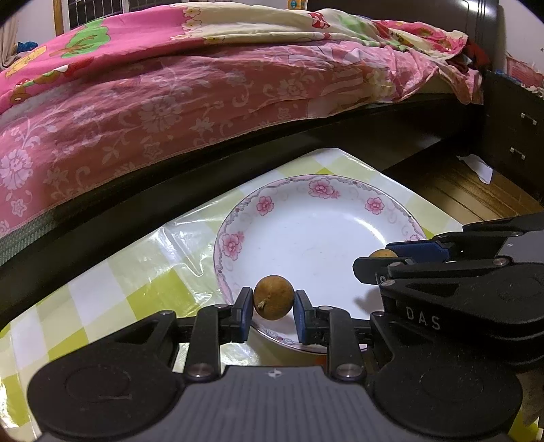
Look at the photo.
The distance between the lens and the surface at (481, 156) is 92.6 centimeters.
The actual distance between the surface at (86, 199) and the surface at (481, 156) is close to 150.4 centimeters.
Measured from the camera, the surface at (206, 155) is 26.0 centimeters away.
Checking the surface at (86, 199) against the surface at (223, 175), the one with less depth is the surface at (86, 199).
Straight-line distance, the surface at (83, 167) to the surface at (247, 152): 18.2 centimeters.
